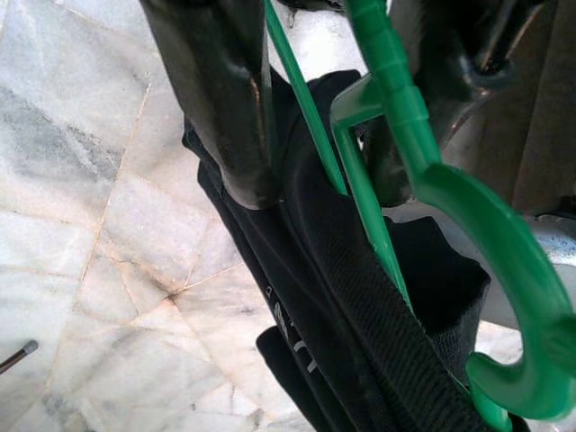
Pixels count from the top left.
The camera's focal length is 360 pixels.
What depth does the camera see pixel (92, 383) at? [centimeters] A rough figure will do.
99 centimeters.

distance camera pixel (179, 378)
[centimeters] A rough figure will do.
107 centimeters.

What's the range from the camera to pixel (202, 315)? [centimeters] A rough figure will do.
98 centimeters.

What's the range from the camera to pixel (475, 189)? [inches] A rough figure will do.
3 inches.

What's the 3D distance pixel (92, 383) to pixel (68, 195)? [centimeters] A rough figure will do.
58 centimeters.

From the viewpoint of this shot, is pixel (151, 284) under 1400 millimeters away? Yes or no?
Yes.

